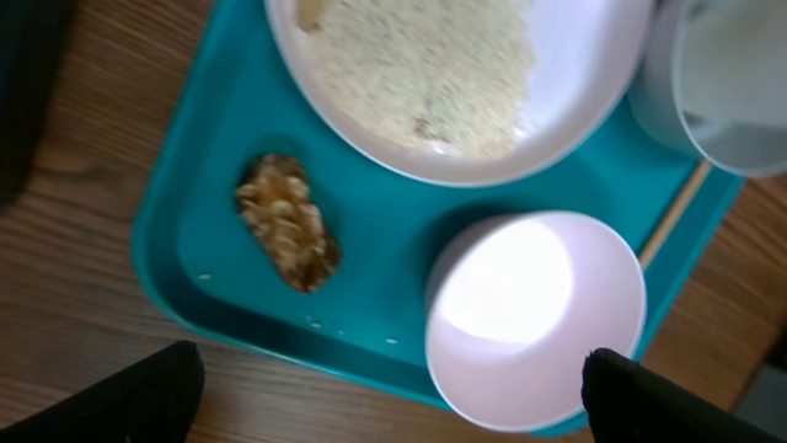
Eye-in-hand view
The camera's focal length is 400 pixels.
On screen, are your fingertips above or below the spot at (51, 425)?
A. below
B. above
B
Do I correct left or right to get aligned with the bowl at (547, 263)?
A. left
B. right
B
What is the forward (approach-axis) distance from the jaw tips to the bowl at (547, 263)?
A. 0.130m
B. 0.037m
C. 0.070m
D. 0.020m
A
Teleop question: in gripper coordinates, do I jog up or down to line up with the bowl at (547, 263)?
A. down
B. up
A
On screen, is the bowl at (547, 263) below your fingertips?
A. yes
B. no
B
